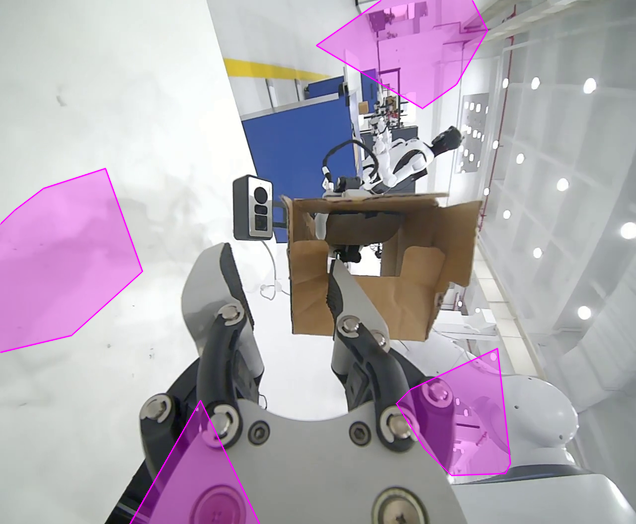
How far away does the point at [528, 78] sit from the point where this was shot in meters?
Maybe 4.98 m.
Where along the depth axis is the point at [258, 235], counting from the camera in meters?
Depth: 0.25 m.
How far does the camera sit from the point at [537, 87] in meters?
About 4.84 m from the camera.
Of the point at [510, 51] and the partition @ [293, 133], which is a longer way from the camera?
The point at [510, 51] is farther.
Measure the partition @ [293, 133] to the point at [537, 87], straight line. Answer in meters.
My estimate is 7.47 m.
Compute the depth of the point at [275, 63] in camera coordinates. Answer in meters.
1.95 m from the camera.
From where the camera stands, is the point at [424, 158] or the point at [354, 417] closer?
Closer: the point at [354, 417]
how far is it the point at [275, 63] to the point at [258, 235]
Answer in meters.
The distance is about 2.44 m.
